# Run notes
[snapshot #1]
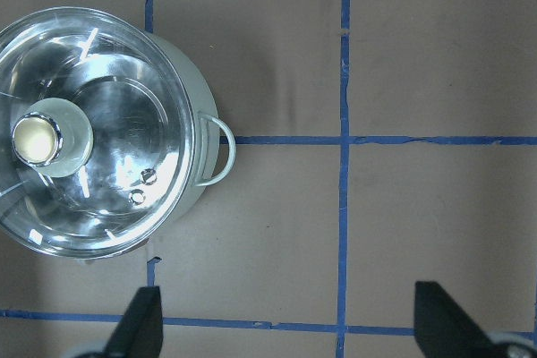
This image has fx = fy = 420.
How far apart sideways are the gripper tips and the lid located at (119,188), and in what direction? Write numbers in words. one hundred seventy-three millimetres to the left
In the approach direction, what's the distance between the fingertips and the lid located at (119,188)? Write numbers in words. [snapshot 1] three hundred thirty-two millimetres
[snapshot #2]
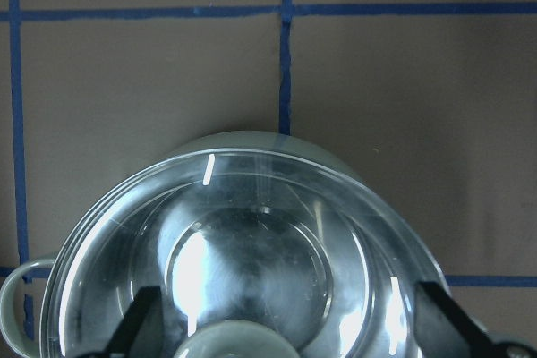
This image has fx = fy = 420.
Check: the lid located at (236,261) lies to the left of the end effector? yes
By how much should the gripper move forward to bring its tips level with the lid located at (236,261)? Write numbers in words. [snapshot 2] one hundred seventy-nine millimetres
